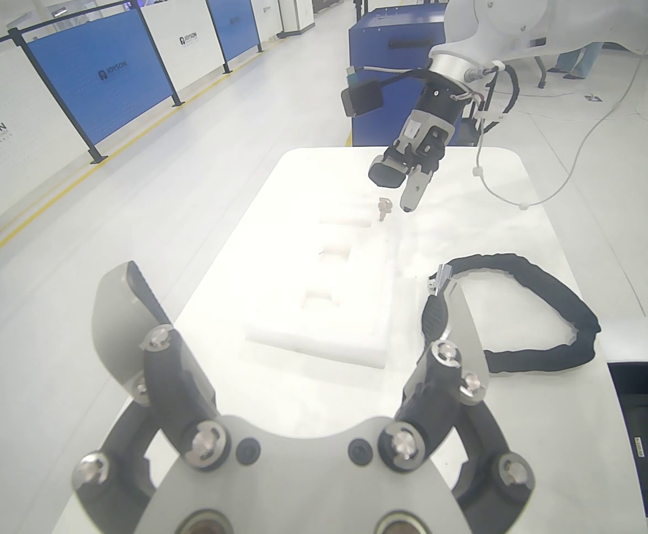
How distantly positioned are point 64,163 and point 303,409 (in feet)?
9.70

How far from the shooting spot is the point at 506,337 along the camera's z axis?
1.163 feet

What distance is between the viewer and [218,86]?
10.923 feet

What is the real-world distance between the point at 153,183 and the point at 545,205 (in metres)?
2.56

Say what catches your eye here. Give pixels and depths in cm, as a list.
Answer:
- key (385, 207): 47.6 cm

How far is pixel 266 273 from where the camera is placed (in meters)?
0.44

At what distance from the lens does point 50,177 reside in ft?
6.58

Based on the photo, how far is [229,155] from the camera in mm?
2085

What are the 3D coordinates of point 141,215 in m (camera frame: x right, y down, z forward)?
(-1.237, -0.351, 1.693)

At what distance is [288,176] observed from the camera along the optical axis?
665mm

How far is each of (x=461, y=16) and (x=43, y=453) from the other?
1.66 m

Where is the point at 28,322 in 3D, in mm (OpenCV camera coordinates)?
(-1580, 299, 1217)

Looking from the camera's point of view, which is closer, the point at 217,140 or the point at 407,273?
the point at 407,273

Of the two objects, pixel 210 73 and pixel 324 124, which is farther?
pixel 210 73

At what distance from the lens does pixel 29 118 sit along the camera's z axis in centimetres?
169.6

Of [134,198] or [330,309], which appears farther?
[134,198]

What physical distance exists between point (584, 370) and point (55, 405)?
1.63 m

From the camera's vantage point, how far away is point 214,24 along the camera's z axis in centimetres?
326.2
